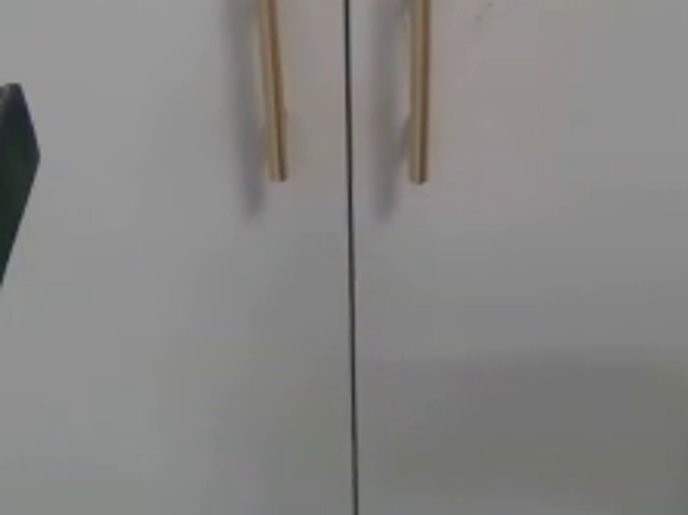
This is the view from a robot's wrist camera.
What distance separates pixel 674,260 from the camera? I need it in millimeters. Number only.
648
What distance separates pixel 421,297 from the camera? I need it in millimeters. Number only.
674
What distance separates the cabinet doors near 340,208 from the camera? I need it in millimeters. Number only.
628
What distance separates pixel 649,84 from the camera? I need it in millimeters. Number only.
563
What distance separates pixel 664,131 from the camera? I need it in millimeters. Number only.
583
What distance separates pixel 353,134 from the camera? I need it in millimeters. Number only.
591
